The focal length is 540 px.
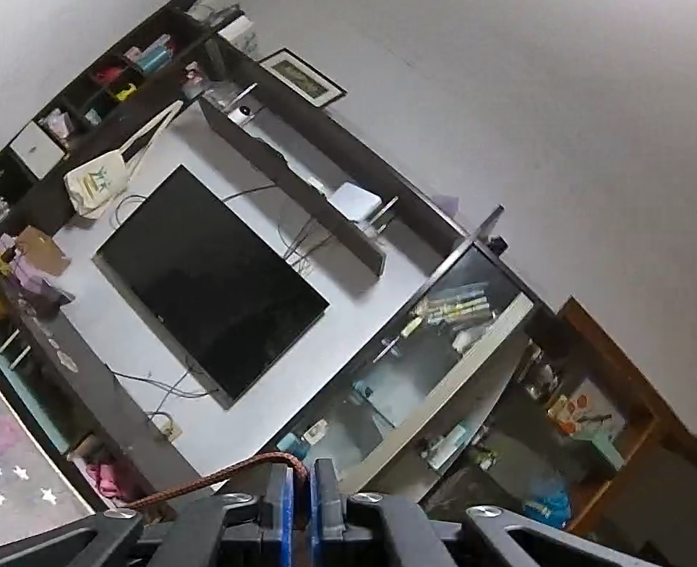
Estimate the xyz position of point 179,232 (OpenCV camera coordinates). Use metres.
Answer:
(-0.804, -0.255, 2.493)

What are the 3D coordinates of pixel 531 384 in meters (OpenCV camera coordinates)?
(0.882, 0.463, 2.437)

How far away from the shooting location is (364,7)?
2660 millimetres

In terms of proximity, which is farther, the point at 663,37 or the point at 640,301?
the point at 640,301

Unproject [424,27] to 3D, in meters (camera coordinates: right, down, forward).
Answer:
(0.404, -1.305, 2.507)

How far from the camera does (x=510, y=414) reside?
248.7cm

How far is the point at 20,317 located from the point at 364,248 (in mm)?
1514

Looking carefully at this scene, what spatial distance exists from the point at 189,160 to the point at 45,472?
232.4 cm

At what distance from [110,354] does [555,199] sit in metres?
2.258

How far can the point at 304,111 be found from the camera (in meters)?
2.442

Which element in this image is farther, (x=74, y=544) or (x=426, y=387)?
(x=426, y=387)

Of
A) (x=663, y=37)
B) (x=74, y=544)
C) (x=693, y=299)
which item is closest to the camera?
(x=74, y=544)

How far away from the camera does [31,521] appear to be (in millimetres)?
402

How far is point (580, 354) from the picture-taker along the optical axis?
99.25 inches

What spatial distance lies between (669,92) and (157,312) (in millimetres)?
2496

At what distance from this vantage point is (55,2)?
1936 mm

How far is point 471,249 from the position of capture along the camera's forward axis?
218.5 centimetres

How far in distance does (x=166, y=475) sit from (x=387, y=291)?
1.260 m

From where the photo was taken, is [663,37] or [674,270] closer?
[663,37]

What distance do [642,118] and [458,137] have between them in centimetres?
88.7

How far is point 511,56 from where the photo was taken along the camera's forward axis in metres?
2.300

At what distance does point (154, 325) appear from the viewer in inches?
95.10

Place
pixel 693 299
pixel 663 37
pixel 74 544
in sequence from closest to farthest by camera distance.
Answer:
1. pixel 74 544
2. pixel 663 37
3. pixel 693 299
